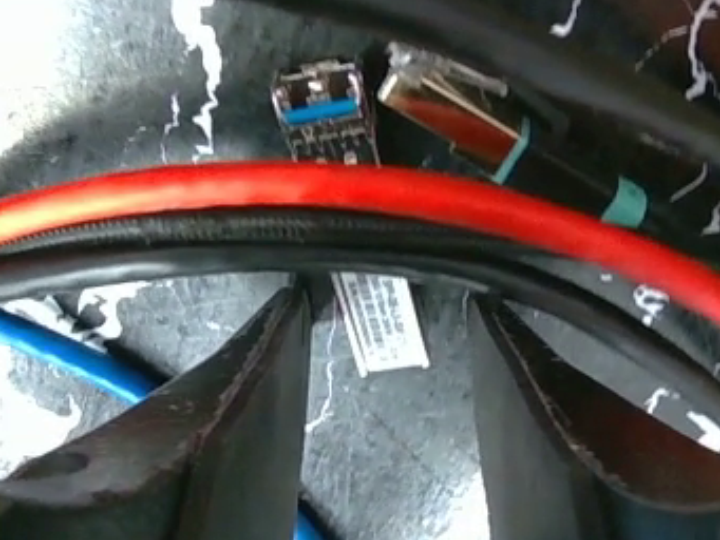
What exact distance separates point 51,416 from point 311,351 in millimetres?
57

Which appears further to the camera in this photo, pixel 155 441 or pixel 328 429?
pixel 328 429

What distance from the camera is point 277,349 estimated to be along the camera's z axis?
111 mm

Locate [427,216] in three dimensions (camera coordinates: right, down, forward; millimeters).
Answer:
(9, -7, 111)

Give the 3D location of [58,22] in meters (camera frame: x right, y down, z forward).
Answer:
(-0.048, -0.039, 0.130)

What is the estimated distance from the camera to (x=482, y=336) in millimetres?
122

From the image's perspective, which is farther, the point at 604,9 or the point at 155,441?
the point at 604,9

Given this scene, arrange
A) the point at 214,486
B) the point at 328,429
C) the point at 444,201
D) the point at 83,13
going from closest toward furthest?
the point at 214,486 → the point at 444,201 → the point at 83,13 → the point at 328,429

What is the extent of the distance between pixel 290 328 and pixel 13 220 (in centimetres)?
4.2

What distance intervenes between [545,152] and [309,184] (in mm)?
36

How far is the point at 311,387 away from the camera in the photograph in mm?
164

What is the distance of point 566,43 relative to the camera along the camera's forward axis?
0.086m

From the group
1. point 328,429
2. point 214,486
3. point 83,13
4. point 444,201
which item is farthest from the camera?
point 328,429

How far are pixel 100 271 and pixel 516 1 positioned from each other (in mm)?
74

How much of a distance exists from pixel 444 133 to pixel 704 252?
50mm

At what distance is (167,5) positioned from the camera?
0.127m

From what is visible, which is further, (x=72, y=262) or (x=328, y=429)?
(x=328, y=429)

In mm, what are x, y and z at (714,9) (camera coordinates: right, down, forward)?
(54, -40, 121)

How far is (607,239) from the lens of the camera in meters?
0.110

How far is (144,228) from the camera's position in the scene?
118mm

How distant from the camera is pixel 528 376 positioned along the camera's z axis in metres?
0.099

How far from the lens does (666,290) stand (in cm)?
11.4

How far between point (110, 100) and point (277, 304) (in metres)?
0.044
